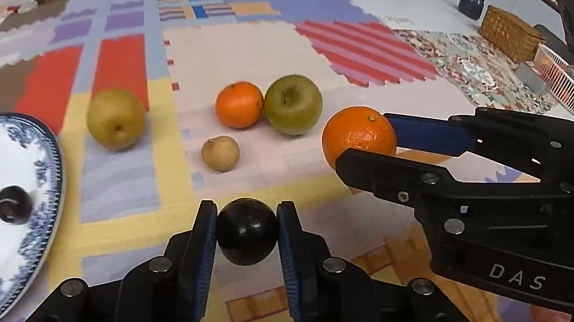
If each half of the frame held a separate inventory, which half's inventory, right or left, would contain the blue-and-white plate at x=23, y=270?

Left

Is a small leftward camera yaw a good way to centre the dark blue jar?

No

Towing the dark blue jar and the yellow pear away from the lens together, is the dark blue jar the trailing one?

No

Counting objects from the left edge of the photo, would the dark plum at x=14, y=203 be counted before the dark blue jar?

Yes

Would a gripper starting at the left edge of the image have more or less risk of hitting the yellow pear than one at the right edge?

More

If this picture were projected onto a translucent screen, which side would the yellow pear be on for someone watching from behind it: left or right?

Right

